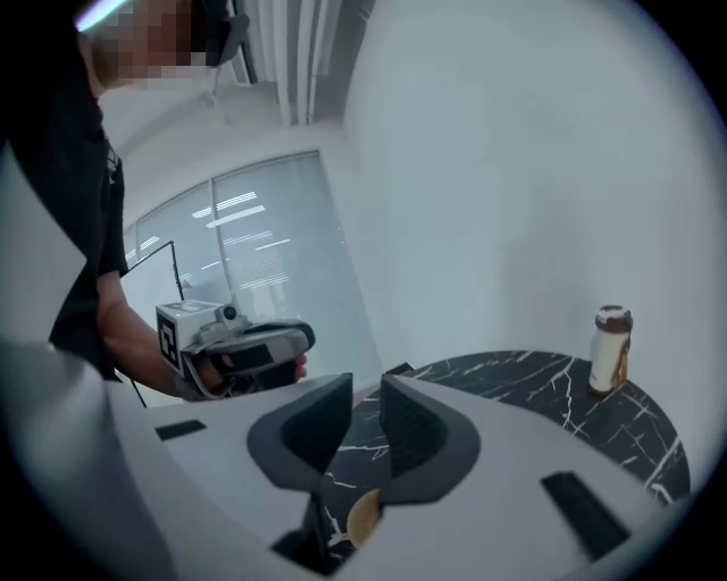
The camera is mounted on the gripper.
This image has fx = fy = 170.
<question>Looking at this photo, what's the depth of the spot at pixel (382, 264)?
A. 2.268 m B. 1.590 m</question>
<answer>B</answer>
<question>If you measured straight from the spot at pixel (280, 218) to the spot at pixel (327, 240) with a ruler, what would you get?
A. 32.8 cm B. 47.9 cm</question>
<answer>B</answer>
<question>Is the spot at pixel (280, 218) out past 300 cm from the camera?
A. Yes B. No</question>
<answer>B</answer>
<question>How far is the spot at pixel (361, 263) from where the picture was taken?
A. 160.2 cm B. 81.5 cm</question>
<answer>A</answer>
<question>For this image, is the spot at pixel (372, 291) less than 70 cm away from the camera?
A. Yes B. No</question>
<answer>B</answer>
